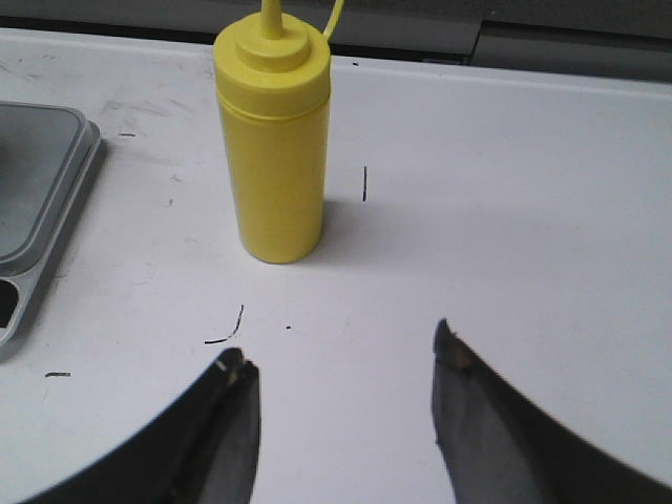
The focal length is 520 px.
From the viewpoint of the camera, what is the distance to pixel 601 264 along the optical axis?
40.1 centimetres

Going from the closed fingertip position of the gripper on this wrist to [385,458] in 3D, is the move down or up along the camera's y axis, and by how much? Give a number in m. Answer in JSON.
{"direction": "down", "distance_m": 0.099}

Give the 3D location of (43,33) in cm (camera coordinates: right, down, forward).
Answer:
(-28.5, -20.4, 51.4)

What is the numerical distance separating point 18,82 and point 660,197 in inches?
22.65

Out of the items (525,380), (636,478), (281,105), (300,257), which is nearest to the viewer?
(636,478)

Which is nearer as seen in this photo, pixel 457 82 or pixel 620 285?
pixel 620 285

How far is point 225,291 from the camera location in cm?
36.9

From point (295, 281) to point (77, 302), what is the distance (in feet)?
0.49

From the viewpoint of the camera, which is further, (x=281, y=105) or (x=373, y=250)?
(x=373, y=250)

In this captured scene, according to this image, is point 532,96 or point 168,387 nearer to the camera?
point 168,387

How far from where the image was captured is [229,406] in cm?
9.0

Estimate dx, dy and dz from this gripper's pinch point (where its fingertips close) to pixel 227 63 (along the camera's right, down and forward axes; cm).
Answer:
(-5.6, -12.0, 14.3)

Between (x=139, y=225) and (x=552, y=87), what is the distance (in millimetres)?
408

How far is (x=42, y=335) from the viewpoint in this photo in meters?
0.34

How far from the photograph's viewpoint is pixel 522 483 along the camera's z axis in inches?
2.52

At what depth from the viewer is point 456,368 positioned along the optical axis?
96mm

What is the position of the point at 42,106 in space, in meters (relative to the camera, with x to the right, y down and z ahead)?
(-0.226, -0.104, 0.406)

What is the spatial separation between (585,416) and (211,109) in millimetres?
383

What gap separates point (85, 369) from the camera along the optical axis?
1.088 feet

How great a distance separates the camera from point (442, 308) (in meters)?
0.37

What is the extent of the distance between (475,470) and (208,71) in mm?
481

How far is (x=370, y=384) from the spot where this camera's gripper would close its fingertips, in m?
0.23

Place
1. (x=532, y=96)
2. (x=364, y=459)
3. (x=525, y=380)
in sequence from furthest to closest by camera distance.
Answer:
(x=532, y=96), (x=525, y=380), (x=364, y=459)

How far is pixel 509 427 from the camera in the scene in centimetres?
7.7

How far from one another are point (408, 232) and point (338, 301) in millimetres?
84

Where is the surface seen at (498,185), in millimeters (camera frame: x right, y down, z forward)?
(140, -46, 441)

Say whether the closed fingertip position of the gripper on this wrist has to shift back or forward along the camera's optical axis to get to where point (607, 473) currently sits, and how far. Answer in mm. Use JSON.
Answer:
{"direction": "back", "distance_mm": 52}
